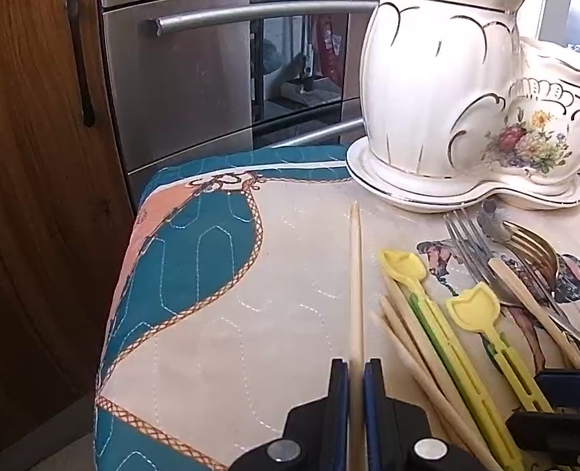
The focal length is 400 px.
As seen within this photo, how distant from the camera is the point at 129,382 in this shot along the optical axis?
0.154 metres

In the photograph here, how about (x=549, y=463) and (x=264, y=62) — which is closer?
(x=549, y=463)

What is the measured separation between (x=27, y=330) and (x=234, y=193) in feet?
1.385

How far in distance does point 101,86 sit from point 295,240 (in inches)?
13.44

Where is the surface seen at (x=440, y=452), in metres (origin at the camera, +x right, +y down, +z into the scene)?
(0.030, 0.045, 0.070)

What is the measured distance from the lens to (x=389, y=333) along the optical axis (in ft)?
0.568

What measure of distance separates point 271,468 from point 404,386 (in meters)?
0.097

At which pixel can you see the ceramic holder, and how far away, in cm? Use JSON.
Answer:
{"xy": [442, 97], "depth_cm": 18.6}

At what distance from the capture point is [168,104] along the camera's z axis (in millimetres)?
485

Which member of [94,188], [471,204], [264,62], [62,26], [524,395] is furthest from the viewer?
[264,62]

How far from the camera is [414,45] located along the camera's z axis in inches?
7.09

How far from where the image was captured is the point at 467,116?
0.190 metres

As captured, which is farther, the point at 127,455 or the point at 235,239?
the point at 235,239

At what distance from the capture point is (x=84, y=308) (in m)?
0.522

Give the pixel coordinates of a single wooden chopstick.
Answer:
(355, 279)

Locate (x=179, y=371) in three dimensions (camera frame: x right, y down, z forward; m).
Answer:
(-0.049, 0.056, 0.159)

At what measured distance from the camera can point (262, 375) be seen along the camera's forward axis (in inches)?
6.28

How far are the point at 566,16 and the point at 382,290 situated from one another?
1.318 metres

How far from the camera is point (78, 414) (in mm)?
586
